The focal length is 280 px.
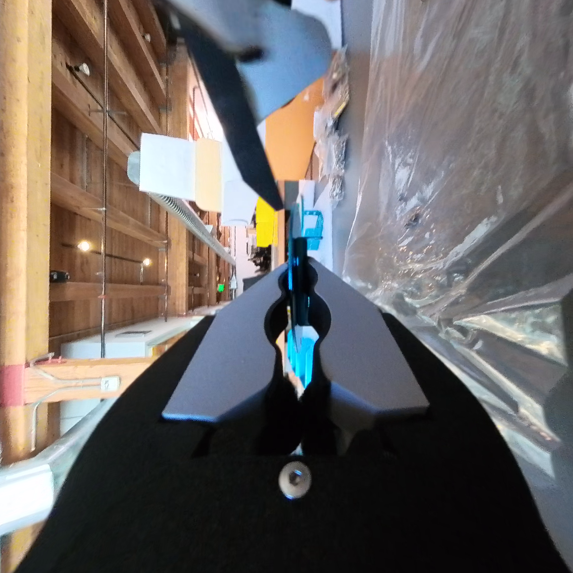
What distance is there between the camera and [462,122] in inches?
4.98

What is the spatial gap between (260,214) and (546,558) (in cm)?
161.8

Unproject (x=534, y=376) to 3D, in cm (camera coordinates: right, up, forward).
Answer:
(8.6, -3.1, 9.0)

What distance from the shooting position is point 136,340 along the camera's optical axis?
405.4 centimetres

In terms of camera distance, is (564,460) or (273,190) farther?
(273,190)

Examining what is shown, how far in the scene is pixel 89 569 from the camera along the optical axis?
41mm

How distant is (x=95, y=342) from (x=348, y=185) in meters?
4.564

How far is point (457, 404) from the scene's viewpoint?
6.4 cm

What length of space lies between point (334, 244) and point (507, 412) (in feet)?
0.877

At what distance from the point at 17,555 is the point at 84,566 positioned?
3.840m

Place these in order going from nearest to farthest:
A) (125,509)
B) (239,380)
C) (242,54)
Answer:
(125,509), (239,380), (242,54)

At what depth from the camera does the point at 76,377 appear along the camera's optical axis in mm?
2436

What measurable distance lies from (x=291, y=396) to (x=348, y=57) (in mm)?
355

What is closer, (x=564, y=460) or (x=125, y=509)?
(x=125, y=509)

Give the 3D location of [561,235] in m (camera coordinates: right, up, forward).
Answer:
(0.087, 0.016, 0.082)

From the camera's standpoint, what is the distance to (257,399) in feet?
0.223

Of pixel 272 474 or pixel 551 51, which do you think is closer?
pixel 272 474

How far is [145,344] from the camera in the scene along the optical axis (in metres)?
3.954

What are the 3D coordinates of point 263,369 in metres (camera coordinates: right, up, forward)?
(-0.006, -0.023, 0.076)

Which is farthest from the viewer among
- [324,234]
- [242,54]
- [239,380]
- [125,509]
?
[324,234]

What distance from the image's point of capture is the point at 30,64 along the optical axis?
245.6 cm

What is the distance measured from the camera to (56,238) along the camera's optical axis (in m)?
3.768

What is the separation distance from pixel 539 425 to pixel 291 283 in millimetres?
102
